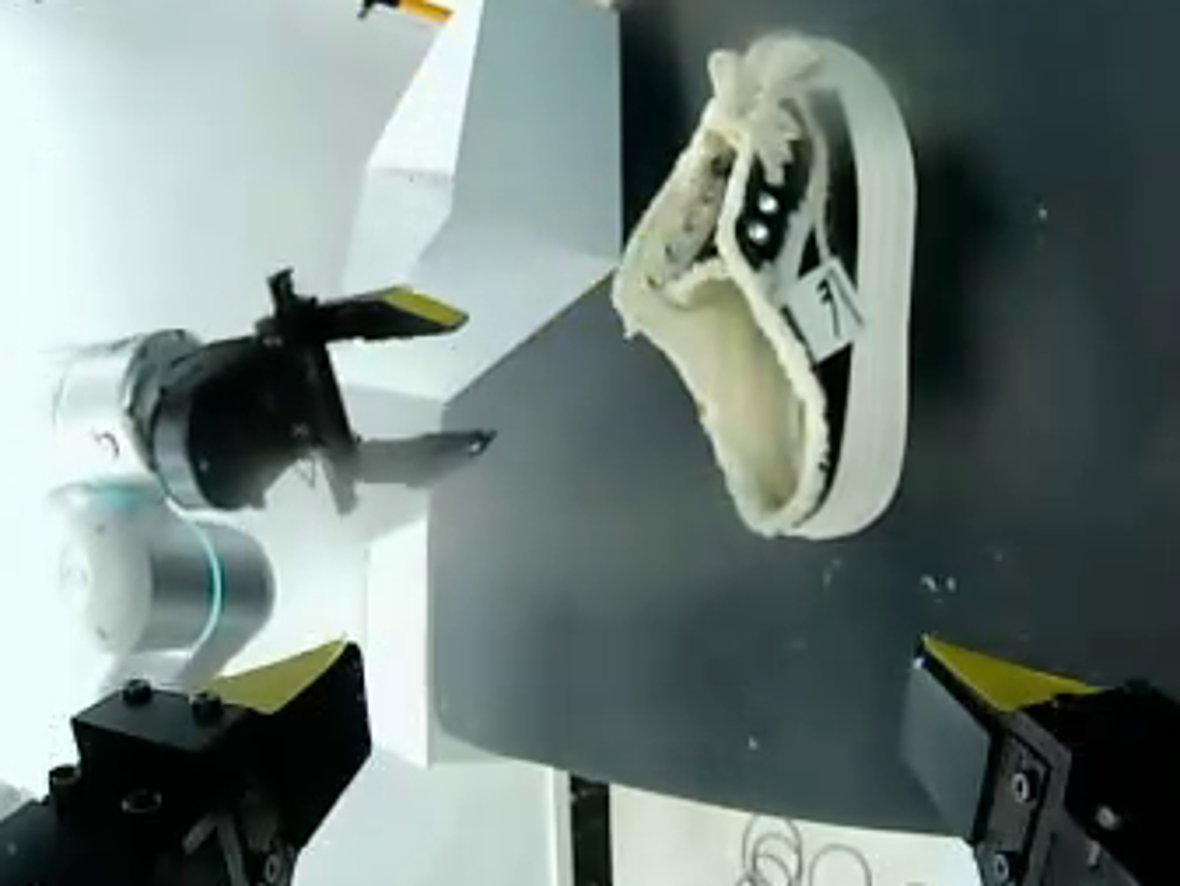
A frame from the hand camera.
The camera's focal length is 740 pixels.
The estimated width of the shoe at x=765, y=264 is 5 in.
